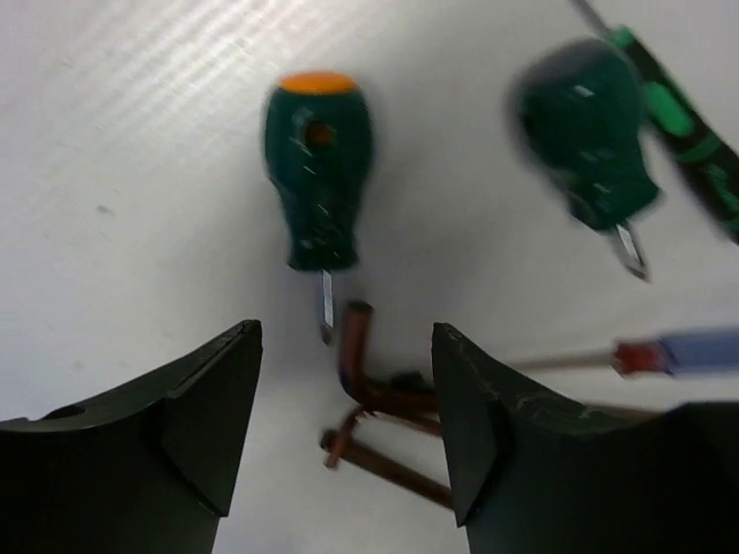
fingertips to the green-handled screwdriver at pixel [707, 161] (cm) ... 13.8
